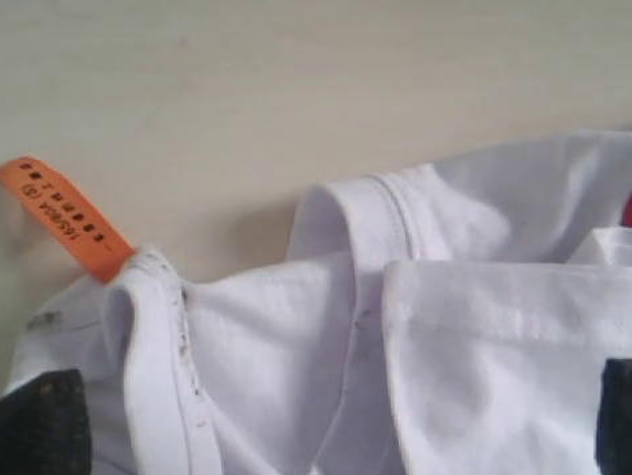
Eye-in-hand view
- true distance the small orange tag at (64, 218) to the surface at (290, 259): 2.7 inches
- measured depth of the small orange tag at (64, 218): 7.7 inches
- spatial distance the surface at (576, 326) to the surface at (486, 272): 1.2 inches
